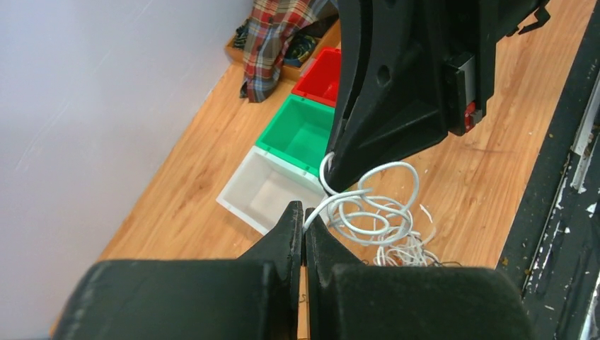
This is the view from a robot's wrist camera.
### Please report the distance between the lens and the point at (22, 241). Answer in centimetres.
56.1 centimetres

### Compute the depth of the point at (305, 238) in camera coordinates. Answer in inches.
4.1 inches

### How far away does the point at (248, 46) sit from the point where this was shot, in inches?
27.5 inches

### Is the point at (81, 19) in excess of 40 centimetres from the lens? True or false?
True

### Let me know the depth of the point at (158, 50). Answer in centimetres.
64.6 centimetres

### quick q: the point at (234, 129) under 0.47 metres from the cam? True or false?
False

